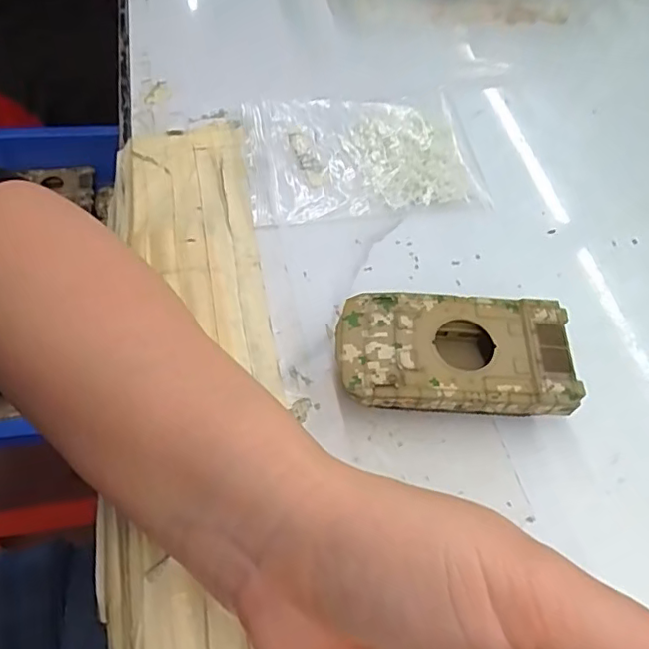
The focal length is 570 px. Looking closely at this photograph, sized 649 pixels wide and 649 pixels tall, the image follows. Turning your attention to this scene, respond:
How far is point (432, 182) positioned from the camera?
31.3cm

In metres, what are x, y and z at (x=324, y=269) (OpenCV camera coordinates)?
(0.000, -0.028, 0.286)

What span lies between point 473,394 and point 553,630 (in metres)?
0.116

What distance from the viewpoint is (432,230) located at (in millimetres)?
303

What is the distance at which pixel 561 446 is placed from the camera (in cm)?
24.2

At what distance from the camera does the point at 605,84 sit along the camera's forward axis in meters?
0.548

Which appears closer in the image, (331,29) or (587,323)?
(587,323)

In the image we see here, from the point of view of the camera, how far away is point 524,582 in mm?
120

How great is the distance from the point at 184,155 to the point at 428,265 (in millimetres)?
149

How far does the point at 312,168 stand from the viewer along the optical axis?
1.046 ft

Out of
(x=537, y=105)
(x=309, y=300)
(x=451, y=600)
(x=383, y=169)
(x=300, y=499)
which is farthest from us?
(x=537, y=105)

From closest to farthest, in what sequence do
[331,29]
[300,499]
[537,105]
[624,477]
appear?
[300,499]
[624,477]
[331,29]
[537,105]

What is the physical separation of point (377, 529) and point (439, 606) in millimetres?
21

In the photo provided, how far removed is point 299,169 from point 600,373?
185mm

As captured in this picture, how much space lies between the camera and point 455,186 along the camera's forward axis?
1.027 ft

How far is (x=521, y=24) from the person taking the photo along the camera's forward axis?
418 mm

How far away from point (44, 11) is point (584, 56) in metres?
0.626

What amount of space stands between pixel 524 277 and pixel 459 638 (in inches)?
8.05

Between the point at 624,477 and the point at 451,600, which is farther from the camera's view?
the point at 624,477

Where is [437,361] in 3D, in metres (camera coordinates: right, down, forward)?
(0.046, 0.015, 0.234)

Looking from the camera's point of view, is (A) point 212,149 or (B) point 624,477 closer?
(B) point 624,477

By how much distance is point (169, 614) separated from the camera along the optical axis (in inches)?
7.70

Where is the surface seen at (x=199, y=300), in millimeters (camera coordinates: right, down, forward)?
(-57, -11, 263)
